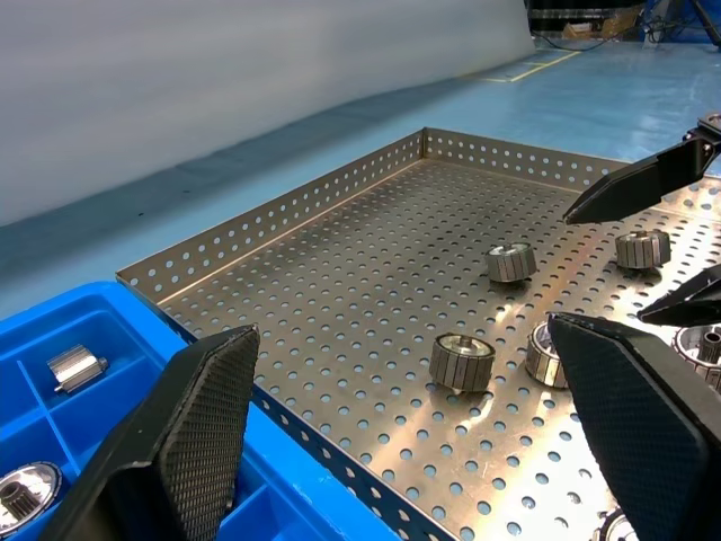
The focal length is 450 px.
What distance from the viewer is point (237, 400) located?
0.09 metres

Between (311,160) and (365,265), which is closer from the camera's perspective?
(365,265)

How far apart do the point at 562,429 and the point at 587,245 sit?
0.20 m

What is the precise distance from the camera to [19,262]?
441mm

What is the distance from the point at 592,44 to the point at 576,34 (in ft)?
0.49

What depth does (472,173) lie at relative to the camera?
52.4cm

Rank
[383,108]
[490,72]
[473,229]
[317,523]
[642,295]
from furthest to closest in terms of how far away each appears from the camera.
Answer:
[490,72], [383,108], [473,229], [642,295], [317,523]

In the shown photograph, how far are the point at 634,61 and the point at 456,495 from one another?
106.4 centimetres

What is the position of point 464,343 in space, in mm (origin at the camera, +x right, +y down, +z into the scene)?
(63, 41, 271)

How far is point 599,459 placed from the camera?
8.5cm

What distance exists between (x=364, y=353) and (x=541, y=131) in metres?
0.47

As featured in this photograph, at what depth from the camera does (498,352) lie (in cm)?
28.6

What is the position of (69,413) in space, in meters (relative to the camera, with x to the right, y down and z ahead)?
(-0.150, 0.071, 0.228)

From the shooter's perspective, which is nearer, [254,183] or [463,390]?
[463,390]

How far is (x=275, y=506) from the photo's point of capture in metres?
0.18

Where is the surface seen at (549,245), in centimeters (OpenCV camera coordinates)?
(16.4, -2.6, 38.5)

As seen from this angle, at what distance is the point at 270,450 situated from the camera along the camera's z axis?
0.18 metres

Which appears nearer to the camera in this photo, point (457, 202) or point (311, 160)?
point (457, 202)

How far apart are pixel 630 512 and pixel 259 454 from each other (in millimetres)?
138

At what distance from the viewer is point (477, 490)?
215mm

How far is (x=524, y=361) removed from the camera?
0.28 meters

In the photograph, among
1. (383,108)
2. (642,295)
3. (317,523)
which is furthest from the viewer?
(383,108)

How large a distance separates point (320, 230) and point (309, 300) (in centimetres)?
10.9
